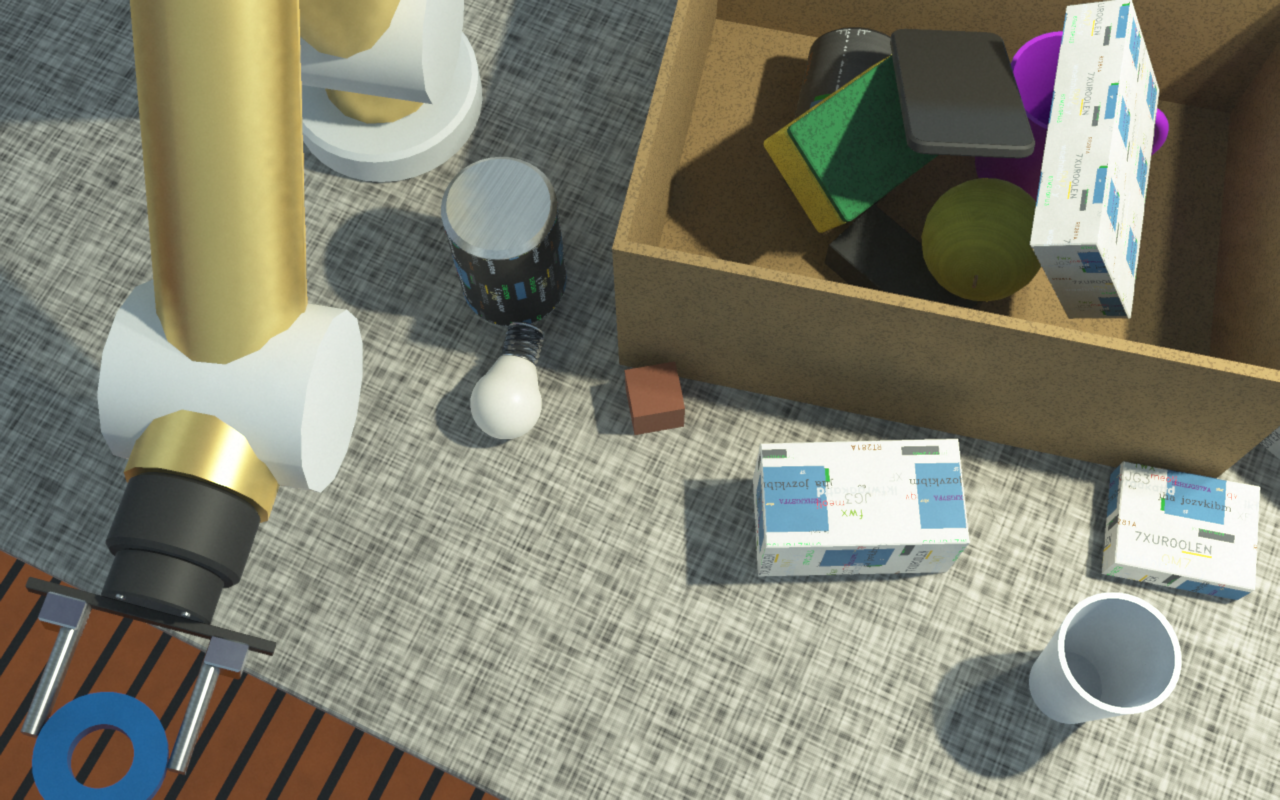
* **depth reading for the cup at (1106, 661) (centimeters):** 85
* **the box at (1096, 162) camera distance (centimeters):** 78
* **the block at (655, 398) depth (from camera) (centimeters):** 91
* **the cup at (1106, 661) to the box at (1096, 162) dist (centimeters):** 31
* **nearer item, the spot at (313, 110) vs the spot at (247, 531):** spot at (247, 531)
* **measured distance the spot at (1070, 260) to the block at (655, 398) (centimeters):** 28
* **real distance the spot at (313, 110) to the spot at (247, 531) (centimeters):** 36
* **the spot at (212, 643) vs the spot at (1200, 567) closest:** spot at (212, 643)
